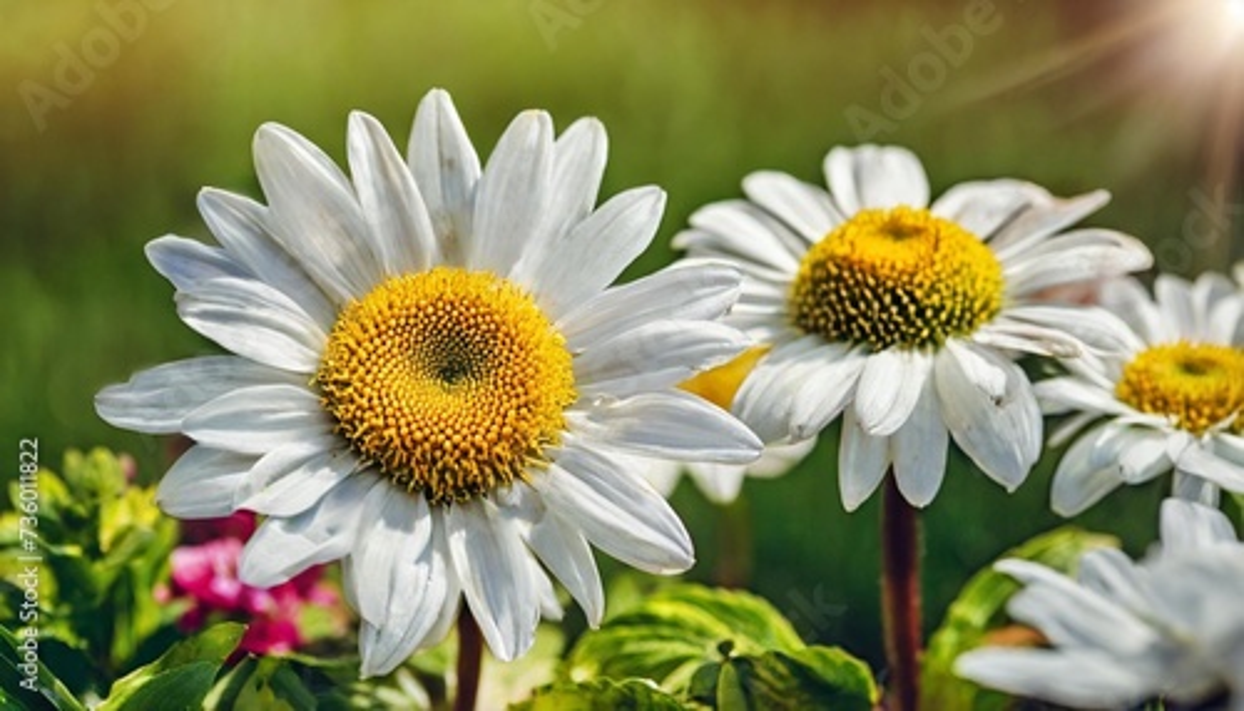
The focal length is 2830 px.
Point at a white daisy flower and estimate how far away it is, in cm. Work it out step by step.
Position in the image: (436, 376)
Opposite edges: (103, 391), (760, 446)
Span in the image = sqrt((760 - 103)**2 + (446 - 391)**2) = 659 px
Real span ~ 7.0 cm
Depth = focal length * real span / span in the image = 2830 * 7.0 / 659 = 30.1 cm
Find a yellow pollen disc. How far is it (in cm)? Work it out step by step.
Position in the image: (446, 381)
Opposite edges: (324, 351), (563, 411)
Span in the image = sqrt((563 - 324)**2 + (411 - 351)**2) = 246 px
Real span ~ 2.6 cm
Depth = focal length * real span / span in the image = 2830 * 2.6 / 246 = 29.9 cm
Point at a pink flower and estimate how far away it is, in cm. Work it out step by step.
Position in the image: (235, 595)
Opposite edges: (177, 548), (304, 640)
Span in the image = sqrt((304 - 177)**2 + (640 - 548)**2) = 157 px
Real span ~ 2.0 cm
Depth = focal length * real span / span in the image = 2830 * 2.0 / 157 = 36.1 cm
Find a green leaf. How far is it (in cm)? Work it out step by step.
Position in the image: (680, 635)
Opposite edges: (568, 657), (784, 617)
Span in the image = sqrt((784 - 568)**2 + (657 - 617)**2) = 220 px
Real span ~ 2.6 cm
Depth = focal length * real span / span in the image = 2830 * 2.6 / 220 = 33.4 cm
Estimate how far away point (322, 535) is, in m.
0.28
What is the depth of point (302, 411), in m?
0.30
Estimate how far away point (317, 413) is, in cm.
29.8
